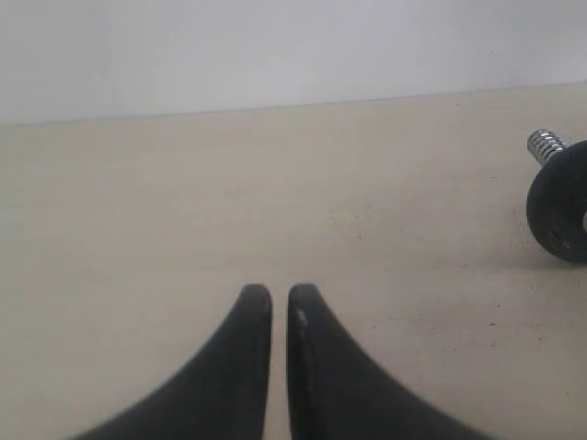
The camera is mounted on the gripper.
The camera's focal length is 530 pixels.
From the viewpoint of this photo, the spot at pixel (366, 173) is 511mm away.
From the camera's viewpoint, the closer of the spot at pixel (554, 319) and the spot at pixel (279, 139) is the spot at pixel (554, 319).
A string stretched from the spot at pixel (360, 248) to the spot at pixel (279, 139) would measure 212mm.
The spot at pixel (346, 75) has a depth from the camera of 631mm.
